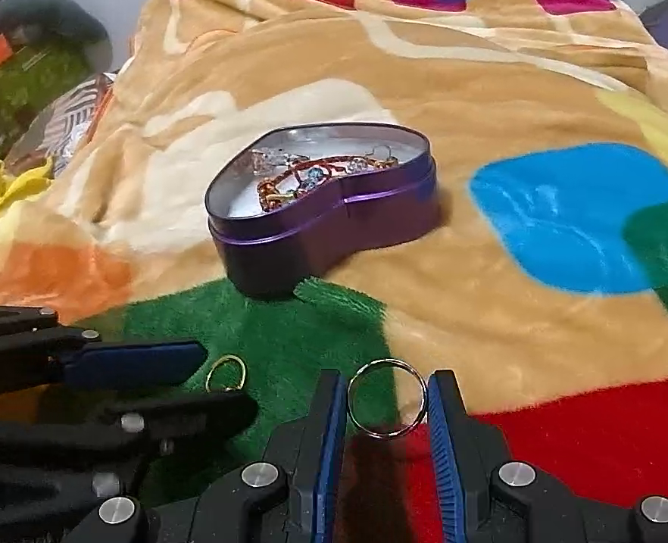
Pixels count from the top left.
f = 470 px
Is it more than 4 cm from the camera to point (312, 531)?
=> Yes.
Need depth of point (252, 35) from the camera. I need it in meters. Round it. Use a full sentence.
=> Point (252, 35) lies at roughly 0.37 m from the camera.
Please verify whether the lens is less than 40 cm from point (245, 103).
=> Yes.
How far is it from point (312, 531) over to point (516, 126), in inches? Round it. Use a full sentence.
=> Measured in 3D, the distance from point (312, 531) to point (516, 126) is 9 in.
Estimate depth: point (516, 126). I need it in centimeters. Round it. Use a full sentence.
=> In this image, the depth of point (516, 126) is roughly 23 cm.
